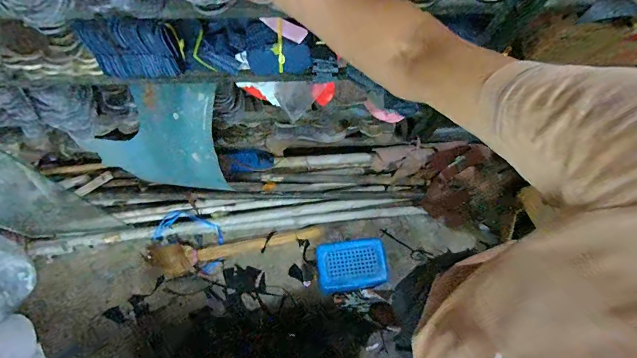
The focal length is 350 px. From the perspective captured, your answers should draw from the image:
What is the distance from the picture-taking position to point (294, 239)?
141.8 cm

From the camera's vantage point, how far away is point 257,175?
54.49 inches

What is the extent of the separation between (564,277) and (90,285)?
161.8 centimetres

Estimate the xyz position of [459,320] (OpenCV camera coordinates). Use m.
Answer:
(0.161, 0.162, 0.398)

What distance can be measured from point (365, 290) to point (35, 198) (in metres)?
1.280

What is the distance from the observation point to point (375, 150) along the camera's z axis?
1.350 metres

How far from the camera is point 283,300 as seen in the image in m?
1.386

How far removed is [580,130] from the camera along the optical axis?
20.7 cm

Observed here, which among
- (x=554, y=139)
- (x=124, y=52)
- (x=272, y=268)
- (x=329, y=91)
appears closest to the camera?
(x=554, y=139)

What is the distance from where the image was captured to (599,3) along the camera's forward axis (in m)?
0.690

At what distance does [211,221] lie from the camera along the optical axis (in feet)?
4.578

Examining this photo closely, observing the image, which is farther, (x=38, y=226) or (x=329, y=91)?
(x=38, y=226)

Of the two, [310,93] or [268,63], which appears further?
[310,93]

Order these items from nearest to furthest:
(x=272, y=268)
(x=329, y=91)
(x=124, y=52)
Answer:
1. (x=124, y=52)
2. (x=329, y=91)
3. (x=272, y=268)

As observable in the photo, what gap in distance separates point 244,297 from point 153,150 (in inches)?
26.07

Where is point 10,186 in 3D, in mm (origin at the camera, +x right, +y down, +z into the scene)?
(-1090, 27, 1235)

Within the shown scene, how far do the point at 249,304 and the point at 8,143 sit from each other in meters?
0.993

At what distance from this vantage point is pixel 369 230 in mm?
1486

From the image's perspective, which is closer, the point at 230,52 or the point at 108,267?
the point at 230,52

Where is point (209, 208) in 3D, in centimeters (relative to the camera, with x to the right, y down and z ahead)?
(-43.0, 11.5, 137.4)

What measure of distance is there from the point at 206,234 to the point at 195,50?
2.763 ft

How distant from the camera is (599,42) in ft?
2.487

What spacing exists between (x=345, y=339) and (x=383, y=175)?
645mm
